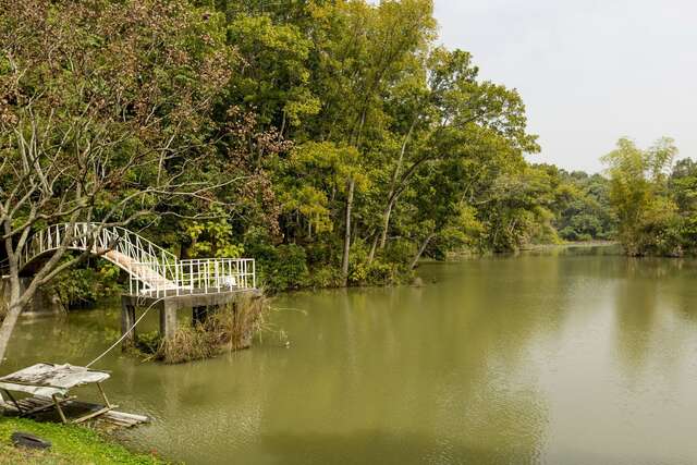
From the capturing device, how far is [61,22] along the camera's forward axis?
8.29 meters

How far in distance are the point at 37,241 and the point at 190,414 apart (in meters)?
11.2

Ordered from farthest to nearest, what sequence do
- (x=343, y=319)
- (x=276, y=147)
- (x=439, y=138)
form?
(x=439, y=138)
(x=343, y=319)
(x=276, y=147)

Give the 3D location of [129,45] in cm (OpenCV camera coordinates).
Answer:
(-317, -270, 813)

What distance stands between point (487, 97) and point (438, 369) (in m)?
16.4

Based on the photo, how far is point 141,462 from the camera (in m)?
6.67

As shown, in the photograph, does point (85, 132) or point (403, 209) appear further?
point (403, 209)

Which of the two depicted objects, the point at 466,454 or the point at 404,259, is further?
the point at 404,259

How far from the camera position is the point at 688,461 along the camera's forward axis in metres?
7.47

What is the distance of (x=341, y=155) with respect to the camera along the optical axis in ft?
76.3

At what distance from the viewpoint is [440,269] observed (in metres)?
36.6

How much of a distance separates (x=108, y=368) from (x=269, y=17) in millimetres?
15711

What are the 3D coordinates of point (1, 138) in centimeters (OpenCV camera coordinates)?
(-560, -151, 909)

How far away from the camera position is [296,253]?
24078 mm

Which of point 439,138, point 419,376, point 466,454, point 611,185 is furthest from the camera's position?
point 611,185

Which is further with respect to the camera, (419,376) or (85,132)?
(419,376)

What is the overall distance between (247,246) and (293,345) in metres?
10.00

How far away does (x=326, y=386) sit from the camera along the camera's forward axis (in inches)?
420

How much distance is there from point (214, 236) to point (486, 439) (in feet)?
52.2

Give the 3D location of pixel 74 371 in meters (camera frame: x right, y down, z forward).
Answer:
(-4.12, 2.10, 8.48)

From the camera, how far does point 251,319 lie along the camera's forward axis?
13.2 metres

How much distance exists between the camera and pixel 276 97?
22.6 m

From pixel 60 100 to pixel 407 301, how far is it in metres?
15.7
